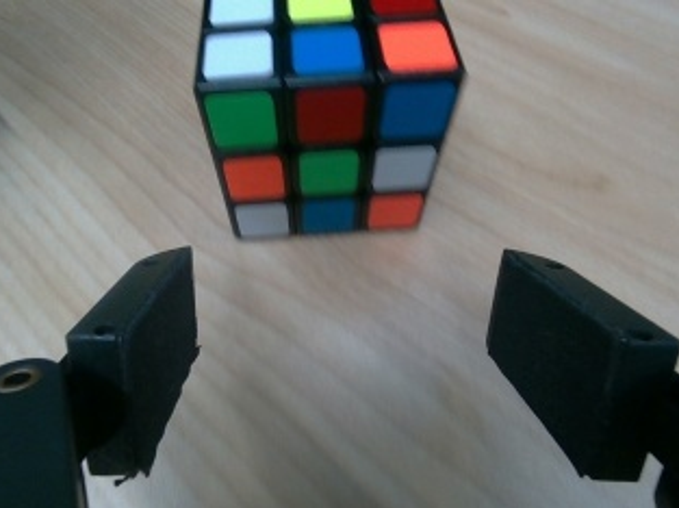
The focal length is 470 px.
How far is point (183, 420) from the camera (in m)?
0.12
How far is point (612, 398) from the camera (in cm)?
6.1
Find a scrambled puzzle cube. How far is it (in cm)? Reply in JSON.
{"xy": [330, 74], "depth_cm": 9.4}
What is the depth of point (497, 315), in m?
0.09
